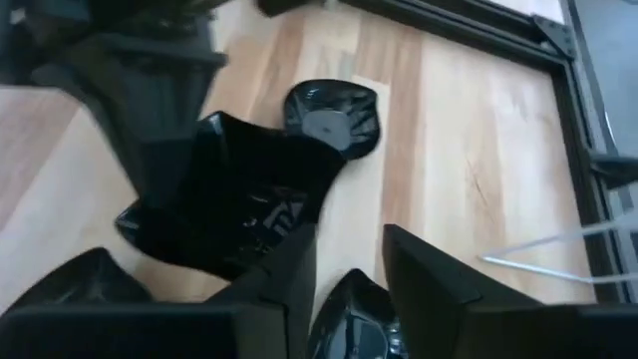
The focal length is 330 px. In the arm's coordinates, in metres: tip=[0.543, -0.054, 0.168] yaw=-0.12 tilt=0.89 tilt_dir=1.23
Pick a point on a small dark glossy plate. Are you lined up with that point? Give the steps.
Small dark glossy plate: pixel (331, 114)
Going straight down, the gripper lands at: (279, 302)
Offset right in the image ≈ 0.034 m
Offset up in the image ≈ 0.161 m
Image right, in the arm's axes = (cos(yaw), sin(yaw)) = (cos(-0.12), sin(-0.12)) = (0.993, -0.120)
Image up, in the arm's axes = (-sin(yaw), cos(yaw)) = (0.120, 0.993)
Move = offset right · image right + offset up · image up = 0.034 · (0.993, -0.120) + 0.161 · (0.120, 0.993) = (0.053, 0.156) m
Target = tip + move = (0.543, -0.054) + (0.053, 0.156) = (0.596, 0.102) m
Length of the move = √(0.053² + 0.156²) = 0.165 m
Lined up (within 0.02 m)? 0.165 ≥ 0.02, so no
